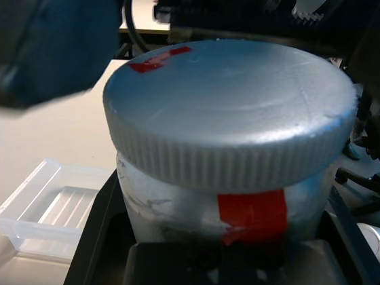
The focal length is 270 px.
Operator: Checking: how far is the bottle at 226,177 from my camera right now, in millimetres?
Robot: 55mm
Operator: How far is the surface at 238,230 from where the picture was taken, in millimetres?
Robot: 62mm
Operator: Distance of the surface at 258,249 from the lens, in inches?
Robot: 2.4in
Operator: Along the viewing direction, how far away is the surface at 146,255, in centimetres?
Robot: 6.3cm
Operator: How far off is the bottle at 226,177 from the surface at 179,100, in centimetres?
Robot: 2.1cm
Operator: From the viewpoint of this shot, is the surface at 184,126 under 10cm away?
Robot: yes
